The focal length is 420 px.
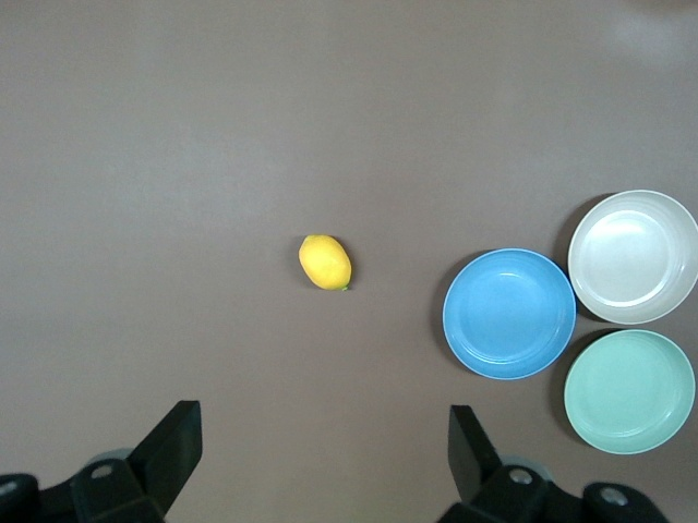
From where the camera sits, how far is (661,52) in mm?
603

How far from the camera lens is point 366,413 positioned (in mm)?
658

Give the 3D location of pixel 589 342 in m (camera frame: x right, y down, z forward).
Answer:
(0.361, 0.117, 0.640)

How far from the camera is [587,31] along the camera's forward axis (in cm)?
60.0

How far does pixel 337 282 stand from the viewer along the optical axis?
59.3 cm

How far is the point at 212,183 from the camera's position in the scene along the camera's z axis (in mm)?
622

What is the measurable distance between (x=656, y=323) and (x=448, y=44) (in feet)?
1.696

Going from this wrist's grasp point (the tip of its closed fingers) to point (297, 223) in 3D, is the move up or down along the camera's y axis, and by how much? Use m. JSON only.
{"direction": "up", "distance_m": 0.125}

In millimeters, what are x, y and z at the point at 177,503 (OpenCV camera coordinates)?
(-282, 383, 673)

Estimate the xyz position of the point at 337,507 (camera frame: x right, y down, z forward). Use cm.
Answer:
(-2.4, 38.6, 67.2)

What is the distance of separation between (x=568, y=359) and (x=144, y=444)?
661 millimetres

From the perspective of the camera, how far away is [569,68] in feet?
1.985

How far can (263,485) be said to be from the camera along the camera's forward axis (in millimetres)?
670

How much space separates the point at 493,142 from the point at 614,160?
7.16 inches

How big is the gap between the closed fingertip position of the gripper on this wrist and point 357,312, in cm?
47.8

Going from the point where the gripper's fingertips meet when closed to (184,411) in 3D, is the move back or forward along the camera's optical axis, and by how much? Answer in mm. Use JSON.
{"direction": "back", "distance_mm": 26}

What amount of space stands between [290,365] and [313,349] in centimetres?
4.4

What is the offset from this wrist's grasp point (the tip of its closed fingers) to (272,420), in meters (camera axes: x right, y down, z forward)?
(-0.115, 0.179, 0.495)

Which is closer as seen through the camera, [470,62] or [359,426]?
[470,62]

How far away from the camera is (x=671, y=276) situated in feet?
2.037

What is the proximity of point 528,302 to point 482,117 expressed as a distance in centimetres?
28.2

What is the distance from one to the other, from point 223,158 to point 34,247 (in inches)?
12.52

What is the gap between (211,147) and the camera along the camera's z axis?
61.6 centimetres
